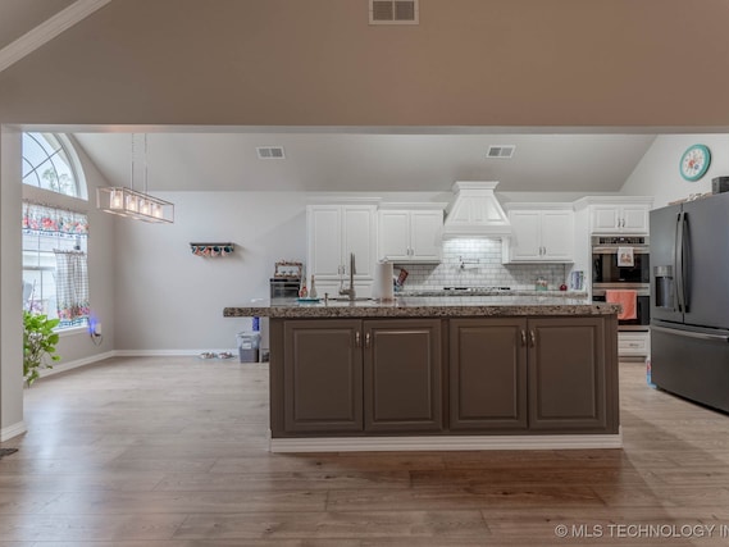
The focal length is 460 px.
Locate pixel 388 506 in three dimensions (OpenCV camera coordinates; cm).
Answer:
(12, 117, 232)

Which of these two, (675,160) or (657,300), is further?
(675,160)

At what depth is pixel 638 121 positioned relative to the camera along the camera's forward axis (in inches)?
133

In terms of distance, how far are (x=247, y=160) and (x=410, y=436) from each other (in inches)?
191

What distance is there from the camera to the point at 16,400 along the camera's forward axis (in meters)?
3.56

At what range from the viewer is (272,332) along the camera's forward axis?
10.1ft

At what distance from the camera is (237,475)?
2717 mm

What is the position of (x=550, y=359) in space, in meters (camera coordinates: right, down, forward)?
(1.23, 0.57, 3.01)

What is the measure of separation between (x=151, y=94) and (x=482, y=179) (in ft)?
15.9

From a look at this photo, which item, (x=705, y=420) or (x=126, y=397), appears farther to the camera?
(x=126, y=397)

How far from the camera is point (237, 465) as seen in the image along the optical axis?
113 inches

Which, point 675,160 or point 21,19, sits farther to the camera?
point 675,160

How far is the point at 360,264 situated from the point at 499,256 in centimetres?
223

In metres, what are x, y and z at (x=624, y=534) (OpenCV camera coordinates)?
(1.16, 1.16, 2.02)

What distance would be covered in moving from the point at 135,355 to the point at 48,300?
5.20 ft

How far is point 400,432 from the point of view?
3064 mm

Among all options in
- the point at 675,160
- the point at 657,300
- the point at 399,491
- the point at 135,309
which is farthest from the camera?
the point at 135,309

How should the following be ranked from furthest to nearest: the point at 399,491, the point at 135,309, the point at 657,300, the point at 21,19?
1. the point at 135,309
2. the point at 657,300
3. the point at 21,19
4. the point at 399,491

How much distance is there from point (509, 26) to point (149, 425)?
13.6 ft

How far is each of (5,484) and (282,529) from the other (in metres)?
1.71

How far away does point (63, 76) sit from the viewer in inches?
135

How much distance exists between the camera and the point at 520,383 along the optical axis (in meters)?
3.02

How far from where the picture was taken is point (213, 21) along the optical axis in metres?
3.44
